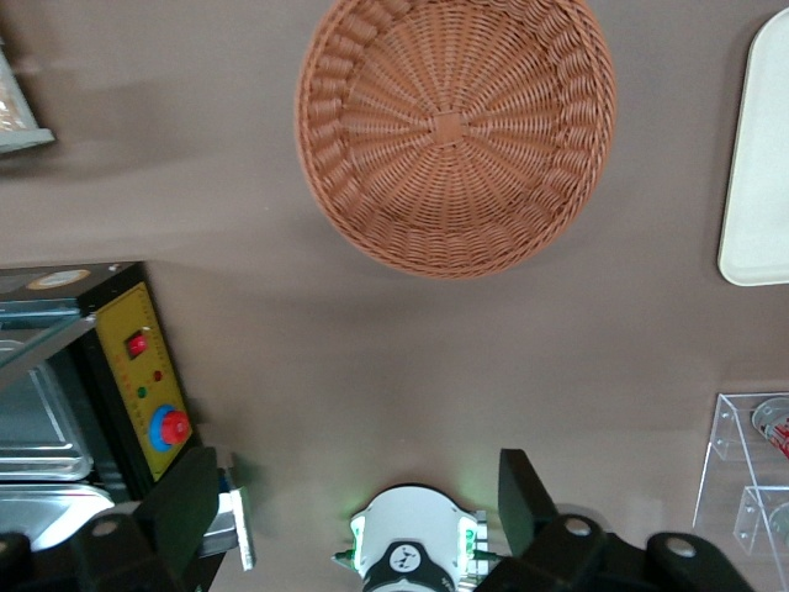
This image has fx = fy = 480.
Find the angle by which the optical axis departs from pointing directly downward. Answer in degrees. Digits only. 24
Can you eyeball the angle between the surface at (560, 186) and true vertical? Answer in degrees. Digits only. 33
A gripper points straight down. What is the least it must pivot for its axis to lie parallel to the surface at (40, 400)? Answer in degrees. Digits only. 82
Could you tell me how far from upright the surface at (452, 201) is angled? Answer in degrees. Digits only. 88
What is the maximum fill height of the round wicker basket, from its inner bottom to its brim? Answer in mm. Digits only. 45
